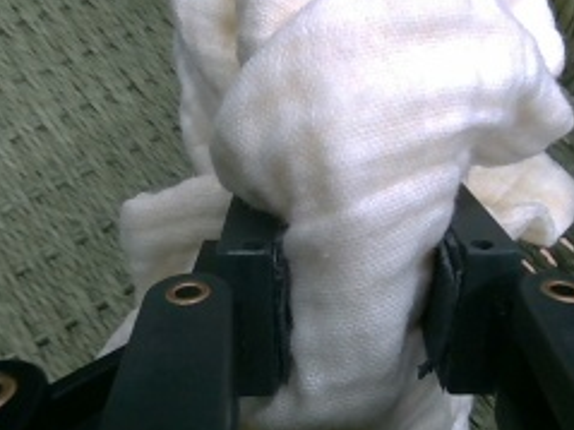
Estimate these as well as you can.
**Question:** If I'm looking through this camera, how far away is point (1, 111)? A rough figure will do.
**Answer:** About 0.21 m

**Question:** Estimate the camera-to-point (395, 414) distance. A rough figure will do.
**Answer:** About 0.09 m

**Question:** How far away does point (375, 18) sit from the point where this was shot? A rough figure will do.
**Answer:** About 0.08 m

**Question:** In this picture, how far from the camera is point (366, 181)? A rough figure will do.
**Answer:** About 0.08 m

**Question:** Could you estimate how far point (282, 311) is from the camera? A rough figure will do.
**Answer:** About 0.09 m

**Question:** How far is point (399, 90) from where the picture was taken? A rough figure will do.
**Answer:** About 0.08 m

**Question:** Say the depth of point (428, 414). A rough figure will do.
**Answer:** About 0.10 m

